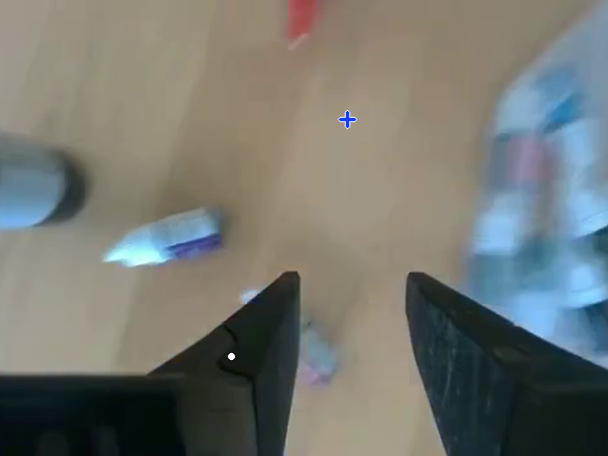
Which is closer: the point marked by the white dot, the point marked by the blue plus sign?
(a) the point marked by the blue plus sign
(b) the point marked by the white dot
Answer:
b
